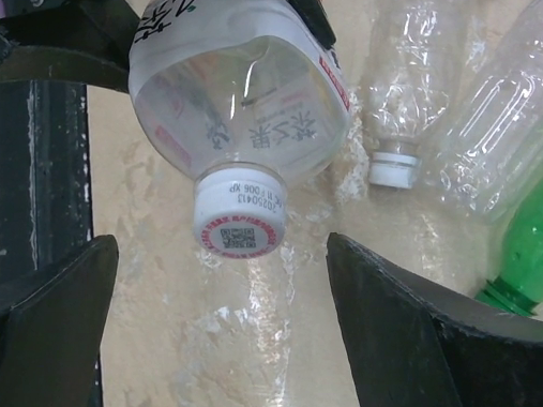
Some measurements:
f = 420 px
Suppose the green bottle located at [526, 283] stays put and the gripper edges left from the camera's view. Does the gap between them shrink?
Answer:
No
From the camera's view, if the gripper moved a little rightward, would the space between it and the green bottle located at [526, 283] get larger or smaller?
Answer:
Smaller
